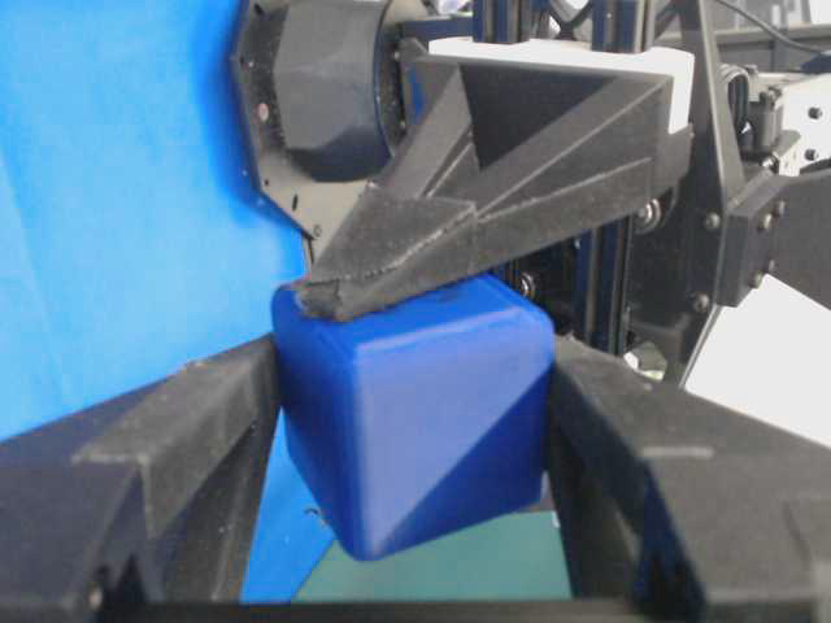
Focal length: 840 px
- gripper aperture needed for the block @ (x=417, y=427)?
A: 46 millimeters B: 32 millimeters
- A: 46 millimeters
